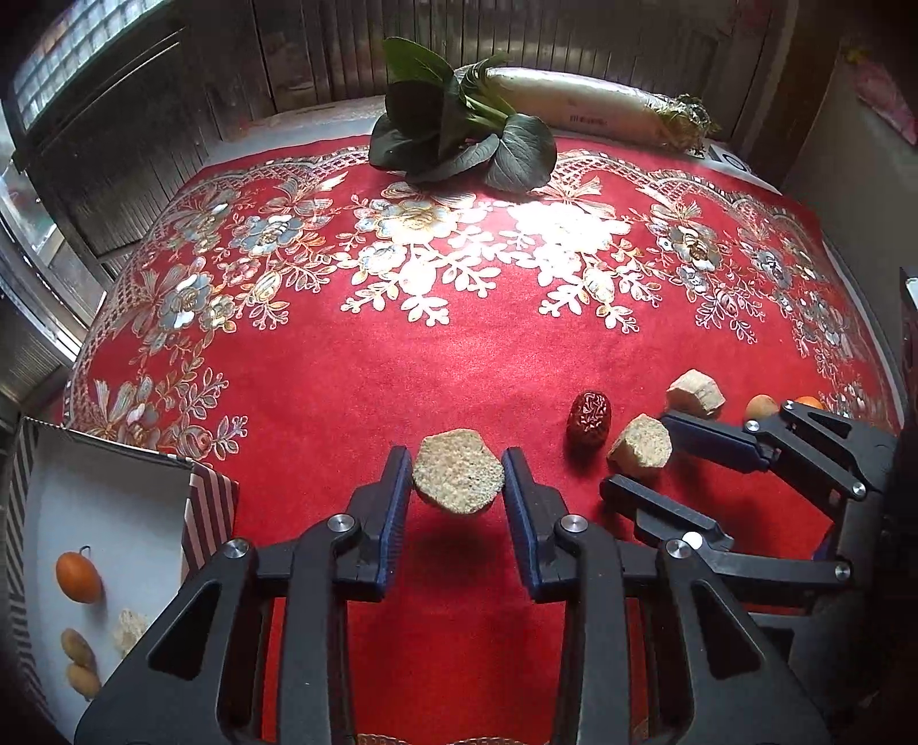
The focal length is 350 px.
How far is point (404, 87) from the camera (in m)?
0.211
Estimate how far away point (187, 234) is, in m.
0.231
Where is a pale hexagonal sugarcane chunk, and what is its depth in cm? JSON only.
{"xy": [459, 479], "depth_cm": 10.9}
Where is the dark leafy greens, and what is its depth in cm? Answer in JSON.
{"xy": [454, 138], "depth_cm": 22.3}
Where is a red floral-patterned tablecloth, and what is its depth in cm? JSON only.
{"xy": [356, 367], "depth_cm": 16.9}
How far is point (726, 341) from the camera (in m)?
0.181
